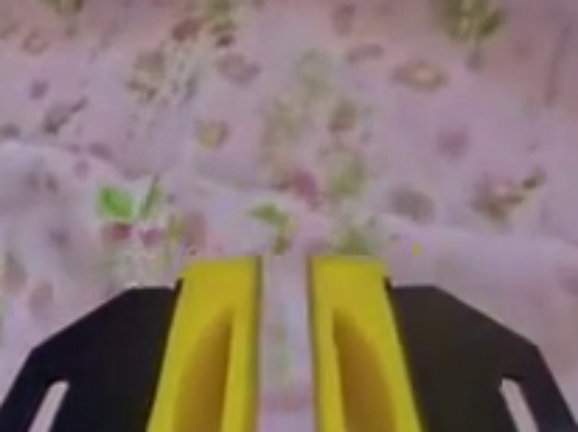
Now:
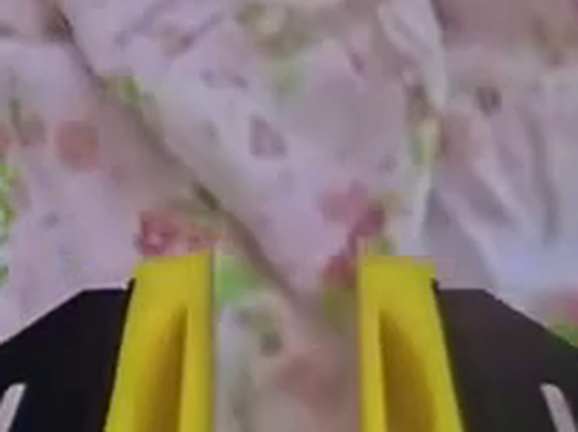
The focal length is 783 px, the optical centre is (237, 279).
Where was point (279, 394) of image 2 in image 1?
out of view
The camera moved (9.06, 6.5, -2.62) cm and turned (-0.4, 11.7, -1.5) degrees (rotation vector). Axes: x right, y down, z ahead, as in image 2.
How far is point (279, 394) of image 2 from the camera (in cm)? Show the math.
In image 1: out of view, so can't triangulate
Depth ≈ 20.7 cm
